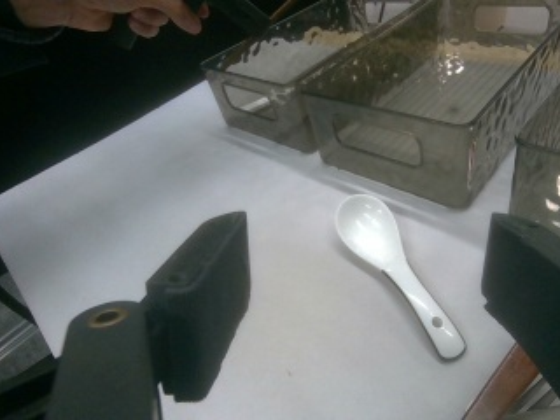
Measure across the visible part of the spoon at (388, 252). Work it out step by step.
Physical size ≈ 12.5 cm
Opposite edges: (344, 200), (461, 336)
Size in pixels = sqrt((461 - 344)^2 + (336 - 200)^2) = 179 px
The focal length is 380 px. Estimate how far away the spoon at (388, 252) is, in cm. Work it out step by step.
Distance = focal length * physical size / size in pixels = 380 * 12.5 / 179 = 26.5 cm
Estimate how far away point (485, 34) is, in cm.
44.3
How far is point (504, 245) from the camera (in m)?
0.090
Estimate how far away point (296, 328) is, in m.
0.247
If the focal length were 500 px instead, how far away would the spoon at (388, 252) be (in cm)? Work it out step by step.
Distance = focal length * physical size / size in pixels = 500 * 12.5 / 179 = 34.9 cm
